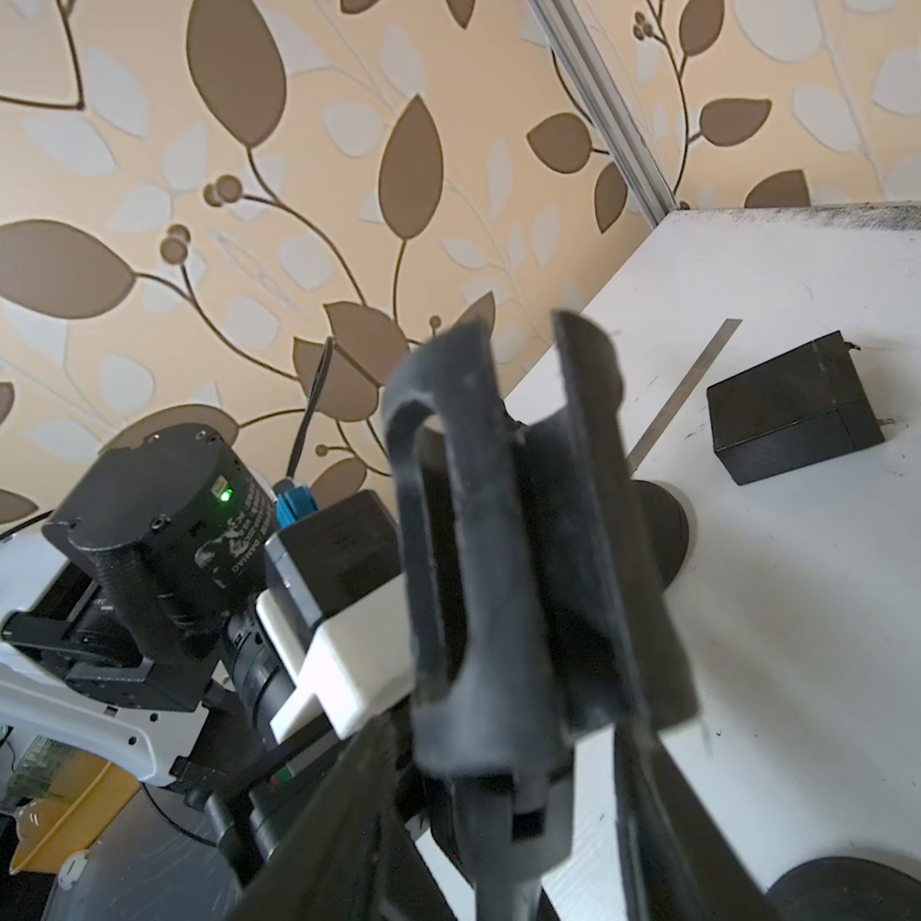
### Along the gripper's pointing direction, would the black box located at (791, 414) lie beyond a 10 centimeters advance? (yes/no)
Yes

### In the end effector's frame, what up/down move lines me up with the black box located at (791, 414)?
Down: 5.1 centimeters

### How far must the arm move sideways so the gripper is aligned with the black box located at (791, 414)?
Right: 20.4 centimeters

